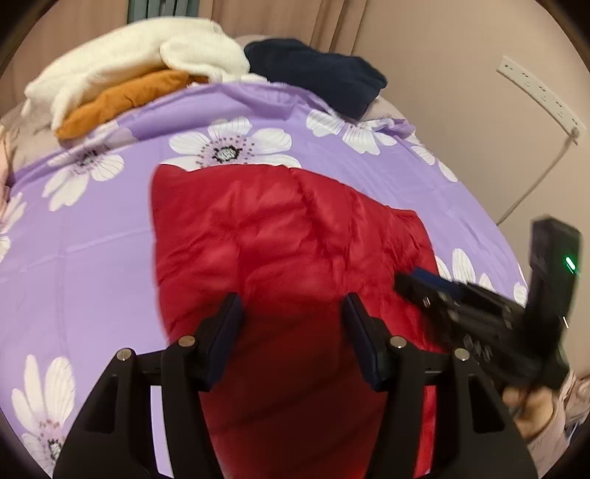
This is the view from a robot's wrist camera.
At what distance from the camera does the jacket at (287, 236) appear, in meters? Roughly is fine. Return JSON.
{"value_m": 0.12}

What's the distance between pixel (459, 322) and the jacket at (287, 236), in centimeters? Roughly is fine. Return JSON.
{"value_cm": 12}

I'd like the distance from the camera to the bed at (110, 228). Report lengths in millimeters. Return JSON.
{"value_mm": 202}

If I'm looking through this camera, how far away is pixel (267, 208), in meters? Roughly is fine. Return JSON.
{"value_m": 0.13}

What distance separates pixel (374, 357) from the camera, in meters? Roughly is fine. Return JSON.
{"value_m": 0.07}

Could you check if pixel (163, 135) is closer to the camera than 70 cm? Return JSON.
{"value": true}

